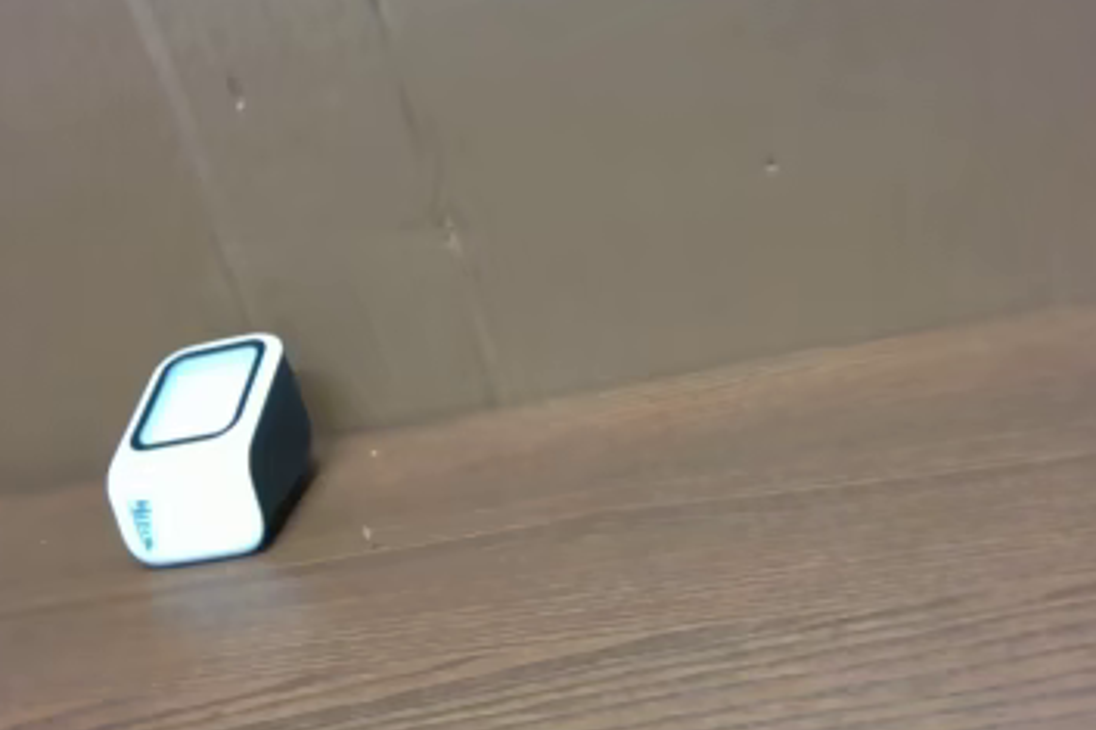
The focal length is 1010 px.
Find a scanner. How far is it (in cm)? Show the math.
Position in the image: (212, 455)
Endpoints: (110, 472), (310, 431)
Apparent size = sqrt((310 - 110)**2 + (472 - 431)**2) = 204 px
Actual size ~ 11.8 cm
Distance = focal length * actual size / apparent size = 1010 * 11.8 / 204 = 58.4 cm
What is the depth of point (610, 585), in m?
0.452
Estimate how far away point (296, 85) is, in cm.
59.8
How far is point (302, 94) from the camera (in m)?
0.599
